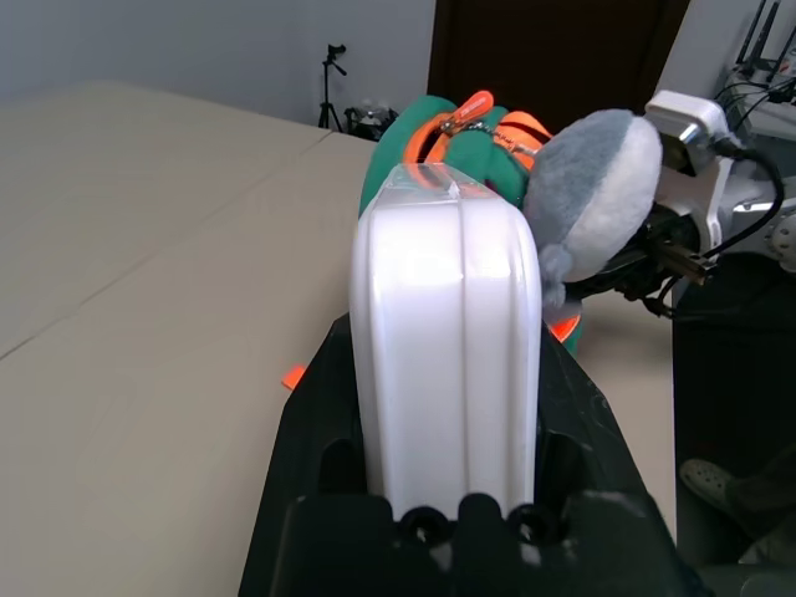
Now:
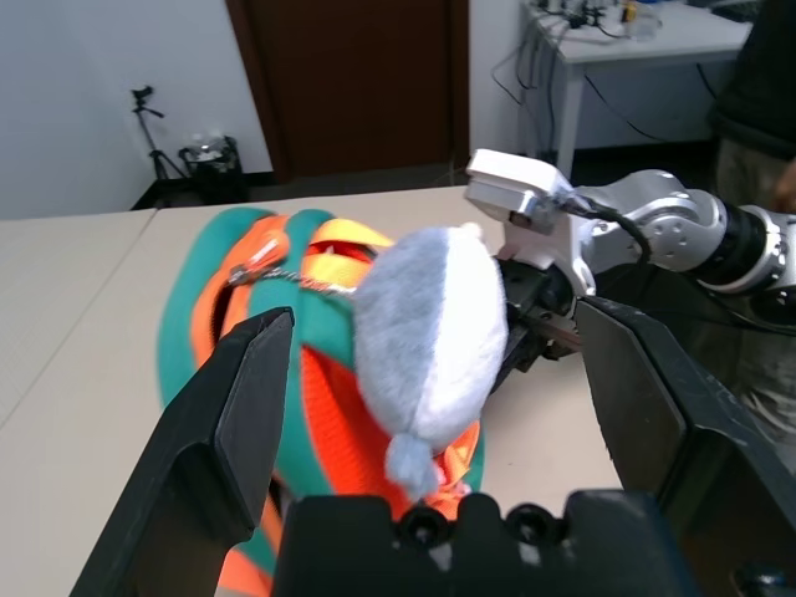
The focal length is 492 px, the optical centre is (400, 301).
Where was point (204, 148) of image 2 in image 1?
[369, 113]
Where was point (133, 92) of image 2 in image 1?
[329, 47]
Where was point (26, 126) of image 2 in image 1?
[239, 47]
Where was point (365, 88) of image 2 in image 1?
[533, 105]
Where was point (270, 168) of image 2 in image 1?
hidden
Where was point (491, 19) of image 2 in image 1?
[685, 74]
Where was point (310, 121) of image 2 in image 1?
hidden
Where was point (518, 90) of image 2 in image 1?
hidden
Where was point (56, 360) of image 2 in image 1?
[230, 205]
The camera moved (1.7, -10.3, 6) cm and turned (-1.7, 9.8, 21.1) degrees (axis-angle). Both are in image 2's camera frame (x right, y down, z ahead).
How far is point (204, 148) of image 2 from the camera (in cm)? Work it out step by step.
In image 1: (369, 113)
Lens distortion: small
With the camera's turn undone = (369, 113) rotated by (1.7, -9.8, -21.1) degrees = (211, 130)
Shift in y = 130 - 148 = -18 px
Pixels from centre = 130 - 301 = -171 px
Depth = (focal length × move down - pixels from centre × move ahead) / shift = (492 × (-10.3) - (-171) × 6) / (-18) = (-5067.6 - (-1026)) / (-18) = -4041.6 / (-18) = 224.5 cm
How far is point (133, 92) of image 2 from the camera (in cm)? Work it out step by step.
In image 1: (329, 47)
Lens distortion: small
With the camera's turn undone = (329, 47) rotated by (1.7, -9.8, -21.1) degrees = (142, 75)
Shift in y = 75 - 92 = -17 px
Pixels from centre = 75 - 301 = -226 px
Depth = (focal length × move down - pixels from centre × move ahead) / shift = (492 × (-10.3) - (-226) × 6) / (-17) = (-5067.6 - (-1356)) / (-17) = -3711.6 / (-17) = 218.3 cm
